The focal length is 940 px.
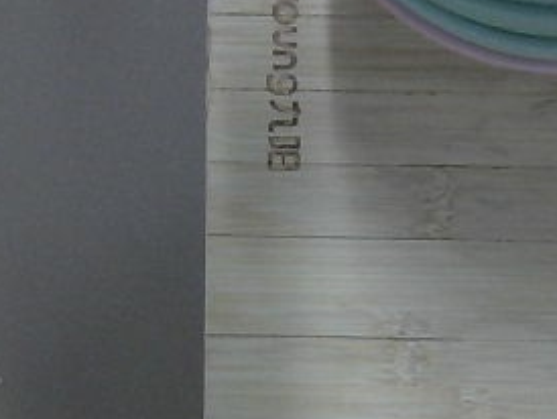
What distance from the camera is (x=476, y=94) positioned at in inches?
11.22

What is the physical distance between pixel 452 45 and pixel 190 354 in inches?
5.45

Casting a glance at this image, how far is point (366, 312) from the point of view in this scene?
11.36 inches

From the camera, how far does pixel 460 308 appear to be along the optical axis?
0.931ft

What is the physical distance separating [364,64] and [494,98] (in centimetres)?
4.1

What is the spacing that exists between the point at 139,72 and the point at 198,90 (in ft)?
0.066

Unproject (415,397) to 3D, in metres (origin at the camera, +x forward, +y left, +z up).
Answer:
(0.285, -0.042, -0.058)

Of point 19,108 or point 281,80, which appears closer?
point 281,80

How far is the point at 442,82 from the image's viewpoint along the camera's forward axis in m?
0.287

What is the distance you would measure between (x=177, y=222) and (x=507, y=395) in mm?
120

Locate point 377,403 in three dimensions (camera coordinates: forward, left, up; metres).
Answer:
(0.287, -0.030, -0.060)

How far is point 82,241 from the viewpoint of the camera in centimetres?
31.9

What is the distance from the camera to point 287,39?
11.62 inches

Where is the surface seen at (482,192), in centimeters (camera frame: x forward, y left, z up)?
(28.4, -6.2, 0.6)

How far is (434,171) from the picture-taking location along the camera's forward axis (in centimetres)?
28.6

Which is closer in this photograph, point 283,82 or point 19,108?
point 283,82

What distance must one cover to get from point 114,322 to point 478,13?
17.1 cm

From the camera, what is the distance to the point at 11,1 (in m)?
0.326

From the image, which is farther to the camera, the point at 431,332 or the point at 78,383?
the point at 78,383

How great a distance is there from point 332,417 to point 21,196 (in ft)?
0.411

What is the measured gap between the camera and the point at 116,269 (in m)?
0.317
